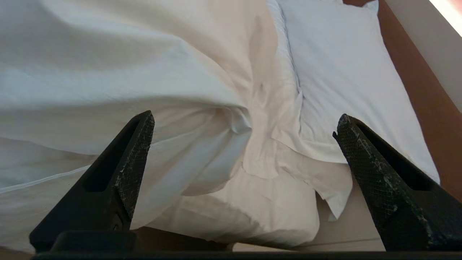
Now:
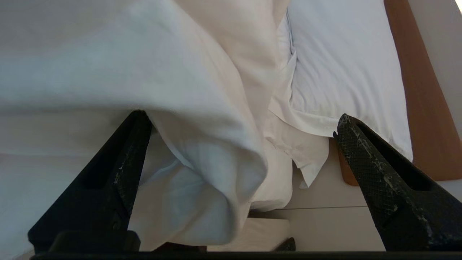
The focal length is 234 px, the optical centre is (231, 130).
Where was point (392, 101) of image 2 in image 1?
[401, 125]
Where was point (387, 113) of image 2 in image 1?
[398, 136]
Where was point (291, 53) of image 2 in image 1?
[298, 92]
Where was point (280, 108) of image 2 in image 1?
[291, 139]
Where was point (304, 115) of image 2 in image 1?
[314, 144]
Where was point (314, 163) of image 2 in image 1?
[340, 194]
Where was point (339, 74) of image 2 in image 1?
[342, 105]
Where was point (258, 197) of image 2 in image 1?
[281, 225]
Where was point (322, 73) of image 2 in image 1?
[327, 106]
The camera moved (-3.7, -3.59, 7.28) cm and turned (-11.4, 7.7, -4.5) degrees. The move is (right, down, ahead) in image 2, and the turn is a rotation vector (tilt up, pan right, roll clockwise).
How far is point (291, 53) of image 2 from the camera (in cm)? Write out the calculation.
In image 1: (298, 92)
Lens distortion: small
Corrected for the turn = (298, 92) rotated by (11.4, -7.7, 4.5) degrees = (272, 48)
Parallax in x = 272 − 291 = -19 px
Pixels from centre = 272 − 231 = 41 px
Depth = (focal length × move right − pixels from centre × move ahead) ÷ parallax = (234 × (-3.7) − 41 × 7.28) ÷ (-19) = (-865.8 − 298.48) ÷ (-19) = -1164.28 ÷ (-19) = 61.3 cm
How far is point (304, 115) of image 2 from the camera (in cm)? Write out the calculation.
In image 1: (314, 144)
Lens distortion: small
Corrected for the turn = (314, 144) rotated by (11.4, -7.7, 4.5) degrees = (281, 103)
Parallax in x = 281 − 304 = -23 px
Pixels from centre = 281 − 231 = 50 px
Depth = (focal length × move right − pixels from centre × move ahead) ÷ parallax = (234 × (-3.7) − 50 × 7.28) ÷ (-23) = (-865.8 − 364) ÷ (-23) = -1229.8 ÷ (-23) = 53.5 cm
